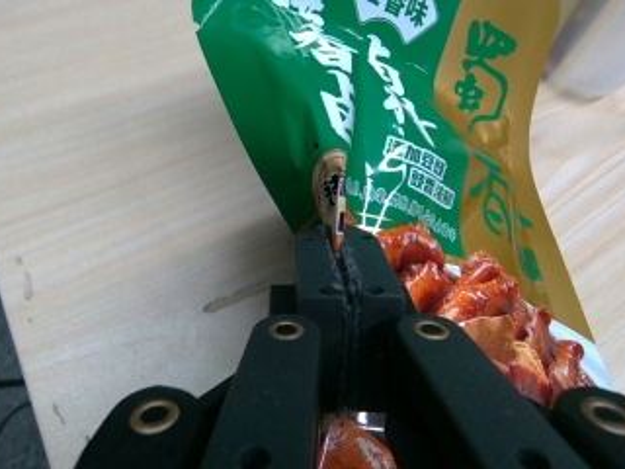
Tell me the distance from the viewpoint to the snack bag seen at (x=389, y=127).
approximately 135 mm

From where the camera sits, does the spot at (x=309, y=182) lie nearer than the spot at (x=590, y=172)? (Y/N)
Y

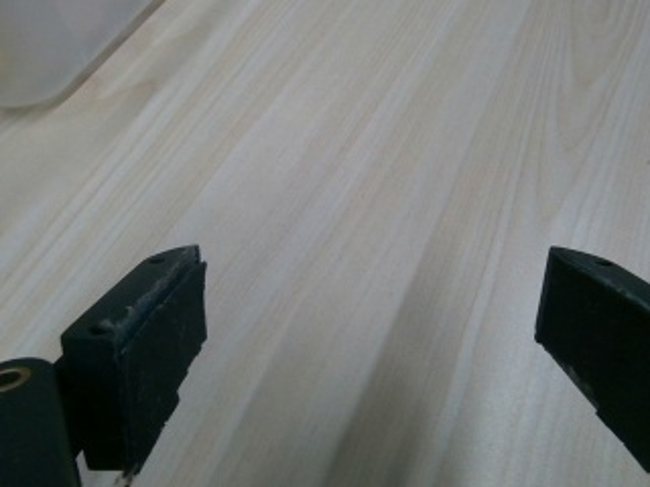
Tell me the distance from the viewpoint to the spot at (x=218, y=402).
approximately 130 mm

